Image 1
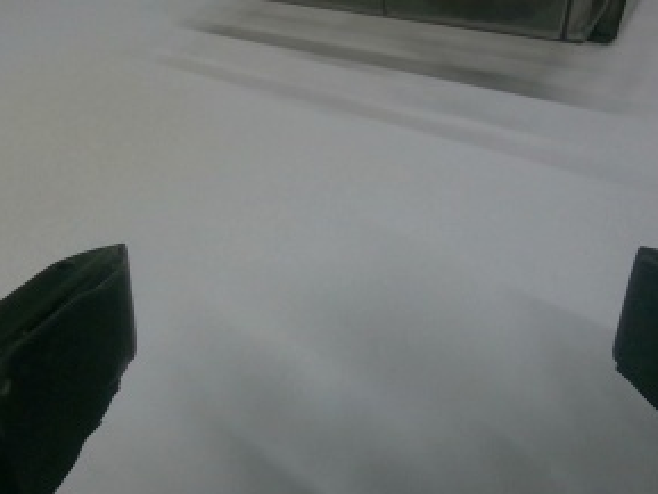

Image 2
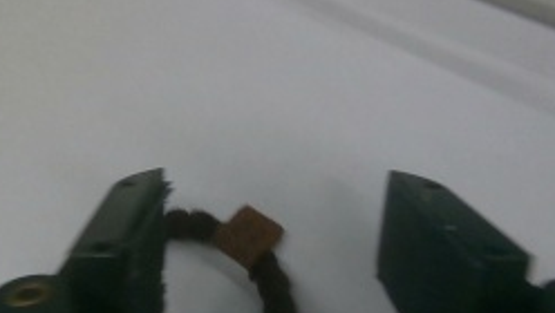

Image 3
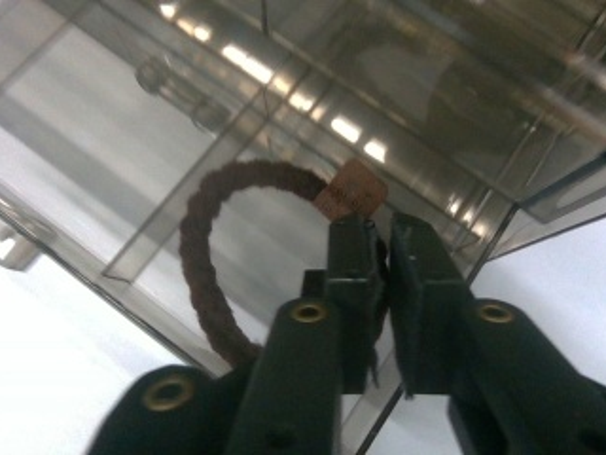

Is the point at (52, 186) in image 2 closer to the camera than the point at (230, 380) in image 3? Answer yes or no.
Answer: no
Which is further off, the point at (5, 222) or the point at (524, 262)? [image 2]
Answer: the point at (5, 222)
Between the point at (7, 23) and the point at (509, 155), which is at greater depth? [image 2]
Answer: the point at (7, 23)
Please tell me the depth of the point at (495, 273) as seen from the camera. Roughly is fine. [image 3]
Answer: around 16 cm
